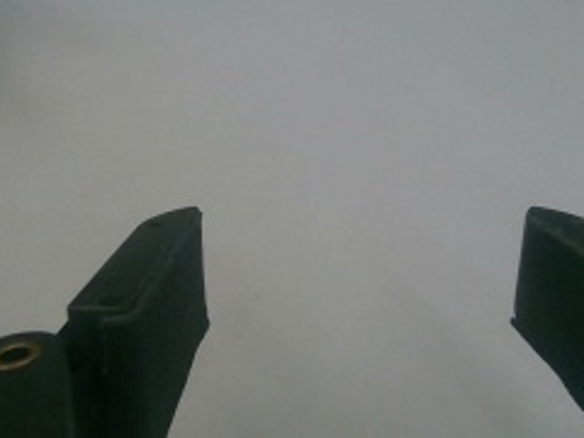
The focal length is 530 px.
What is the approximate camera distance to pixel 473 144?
26.9 centimetres

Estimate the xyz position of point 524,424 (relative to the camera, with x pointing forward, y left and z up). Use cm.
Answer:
(16.7, -7.4, -6.5)

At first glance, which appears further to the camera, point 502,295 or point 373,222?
point 373,222

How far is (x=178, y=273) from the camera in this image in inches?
3.31

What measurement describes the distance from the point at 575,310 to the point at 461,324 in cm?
11.4

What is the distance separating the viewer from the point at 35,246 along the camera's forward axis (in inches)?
8.46

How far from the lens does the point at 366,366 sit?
0.18m

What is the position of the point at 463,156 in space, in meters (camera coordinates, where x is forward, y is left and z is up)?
(0.261, -0.086, 0.031)

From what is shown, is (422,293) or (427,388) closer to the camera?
(427,388)

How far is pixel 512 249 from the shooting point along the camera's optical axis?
21.9 cm

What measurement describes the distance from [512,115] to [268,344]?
0.635 feet

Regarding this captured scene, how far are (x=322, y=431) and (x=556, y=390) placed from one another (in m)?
0.08

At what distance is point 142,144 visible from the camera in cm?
26.3

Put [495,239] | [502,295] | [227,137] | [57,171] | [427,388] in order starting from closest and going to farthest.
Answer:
[427,388] < [502,295] < [495,239] < [57,171] < [227,137]

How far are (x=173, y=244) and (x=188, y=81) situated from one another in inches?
9.37

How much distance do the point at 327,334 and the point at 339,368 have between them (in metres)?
0.01

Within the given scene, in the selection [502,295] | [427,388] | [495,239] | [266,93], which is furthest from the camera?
[266,93]

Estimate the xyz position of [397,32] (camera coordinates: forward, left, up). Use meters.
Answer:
(0.355, -0.072, 0.127)

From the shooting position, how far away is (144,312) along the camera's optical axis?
70 mm

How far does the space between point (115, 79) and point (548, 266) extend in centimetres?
27.6

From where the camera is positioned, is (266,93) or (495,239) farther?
(266,93)

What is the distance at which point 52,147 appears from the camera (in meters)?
0.26

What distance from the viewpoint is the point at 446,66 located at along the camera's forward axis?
1.061ft
